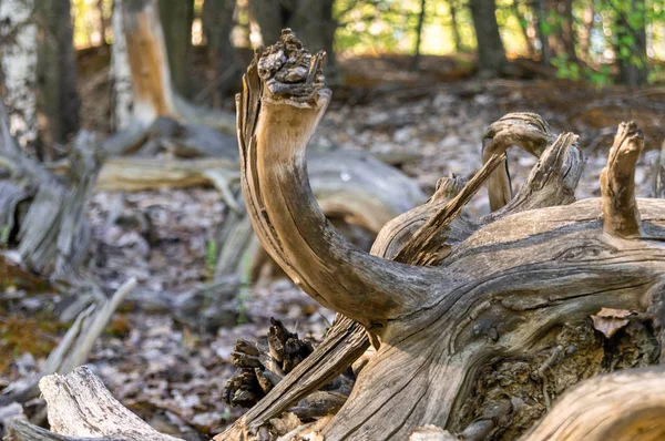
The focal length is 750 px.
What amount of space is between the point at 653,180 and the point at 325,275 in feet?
9.64

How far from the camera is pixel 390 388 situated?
2.66 meters

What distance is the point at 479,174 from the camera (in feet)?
9.18

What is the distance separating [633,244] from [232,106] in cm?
1135

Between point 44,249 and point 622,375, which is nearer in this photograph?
point 622,375

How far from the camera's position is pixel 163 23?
12.2 meters

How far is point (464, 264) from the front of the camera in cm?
284

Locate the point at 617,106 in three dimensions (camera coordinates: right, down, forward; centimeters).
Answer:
(370, -147, 976)

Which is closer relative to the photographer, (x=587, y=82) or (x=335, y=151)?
(x=335, y=151)

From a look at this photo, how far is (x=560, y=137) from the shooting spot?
3.32 metres

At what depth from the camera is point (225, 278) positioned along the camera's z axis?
678cm

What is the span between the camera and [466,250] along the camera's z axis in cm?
289

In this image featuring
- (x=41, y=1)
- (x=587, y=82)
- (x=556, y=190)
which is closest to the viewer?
(x=556, y=190)

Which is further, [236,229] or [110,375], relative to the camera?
[236,229]

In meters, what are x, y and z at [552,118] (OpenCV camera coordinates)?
(2.97, -1.38, 10.14)

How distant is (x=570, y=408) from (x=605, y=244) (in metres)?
0.77

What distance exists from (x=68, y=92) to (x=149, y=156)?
1.53 meters

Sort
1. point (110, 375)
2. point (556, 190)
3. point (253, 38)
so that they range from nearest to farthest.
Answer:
point (556, 190), point (110, 375), point (253, 38)

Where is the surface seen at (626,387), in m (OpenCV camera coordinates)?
(0.83, 0.47, 2.11)

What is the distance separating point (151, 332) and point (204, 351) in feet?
2.17

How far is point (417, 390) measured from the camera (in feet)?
8.66

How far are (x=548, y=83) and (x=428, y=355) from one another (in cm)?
1016

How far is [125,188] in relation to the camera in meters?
8.52
